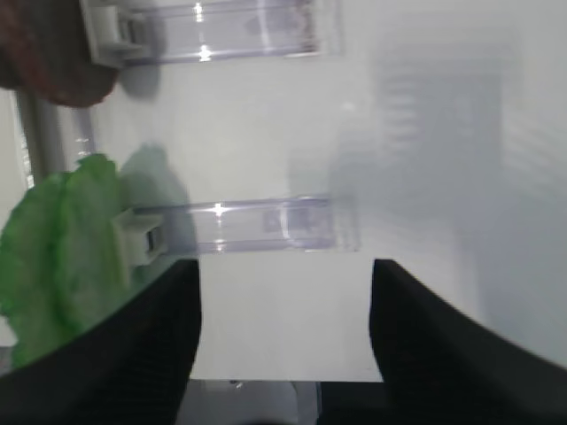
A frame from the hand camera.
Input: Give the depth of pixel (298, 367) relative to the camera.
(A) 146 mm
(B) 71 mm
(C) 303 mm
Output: C
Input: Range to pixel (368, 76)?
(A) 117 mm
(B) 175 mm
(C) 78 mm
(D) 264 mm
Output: D
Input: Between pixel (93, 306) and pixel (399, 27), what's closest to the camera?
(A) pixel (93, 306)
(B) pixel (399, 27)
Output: A
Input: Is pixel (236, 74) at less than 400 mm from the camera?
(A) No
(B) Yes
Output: B
